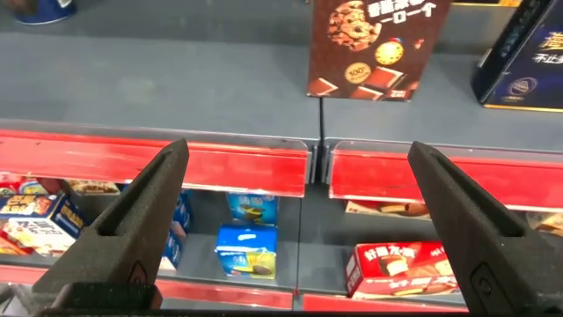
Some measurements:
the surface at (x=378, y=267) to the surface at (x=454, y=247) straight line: 40.6 centimetres.
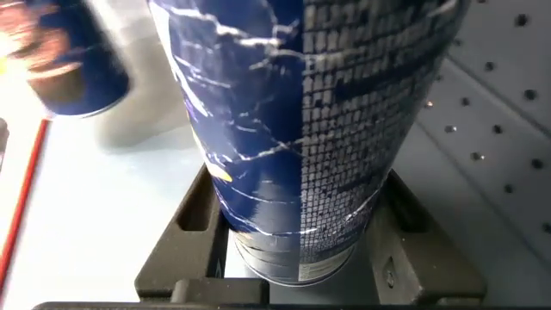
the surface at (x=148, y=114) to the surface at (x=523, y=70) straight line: 26.1 centimetres.
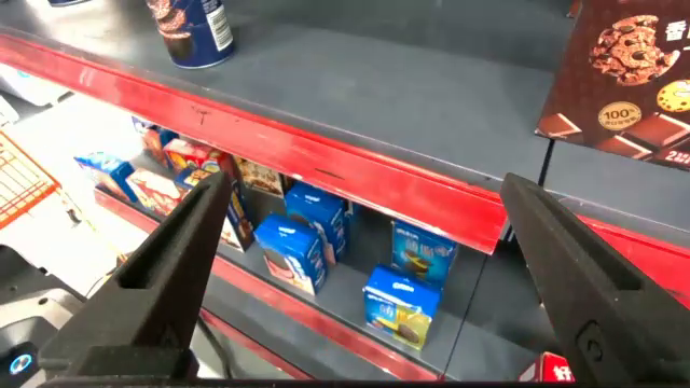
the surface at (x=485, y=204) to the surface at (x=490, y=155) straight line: 3.6 centimetres.
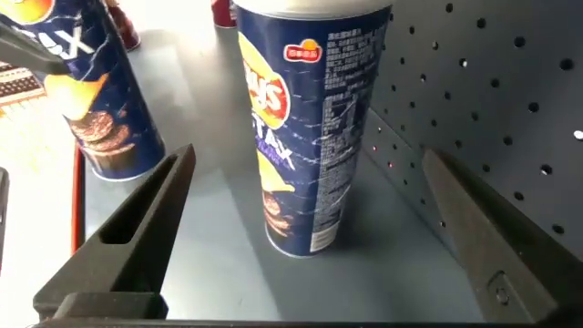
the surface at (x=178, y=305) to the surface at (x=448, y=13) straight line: 28.7 centimetres.
